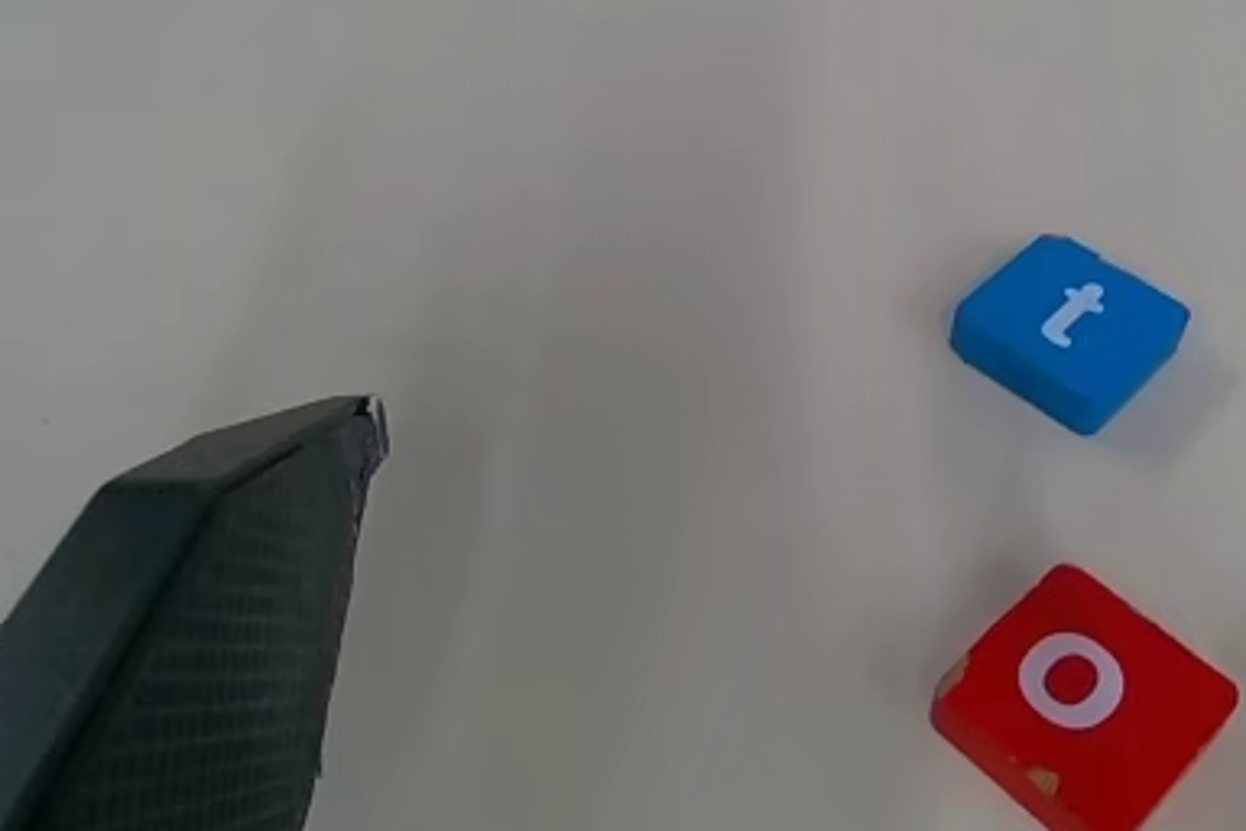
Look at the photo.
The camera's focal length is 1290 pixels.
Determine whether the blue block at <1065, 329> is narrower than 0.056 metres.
Yes

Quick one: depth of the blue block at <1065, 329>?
0.213 metres

